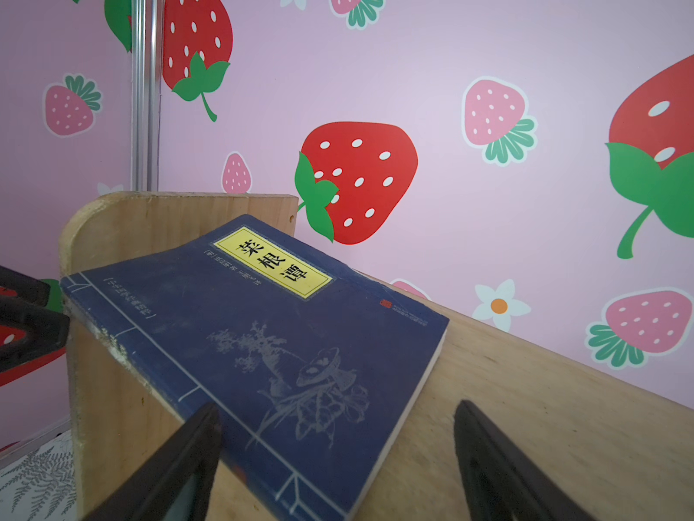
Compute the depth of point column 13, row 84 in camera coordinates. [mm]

Somewhere near 380 millimetres.

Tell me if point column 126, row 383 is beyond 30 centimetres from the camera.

No.

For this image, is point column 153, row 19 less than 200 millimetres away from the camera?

No.

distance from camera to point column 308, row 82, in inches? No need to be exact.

Somewhere near 17 inches.

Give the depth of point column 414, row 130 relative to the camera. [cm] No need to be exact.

Maybe 38 centimetres.

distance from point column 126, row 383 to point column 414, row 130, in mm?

It comes to 385 millimetres.

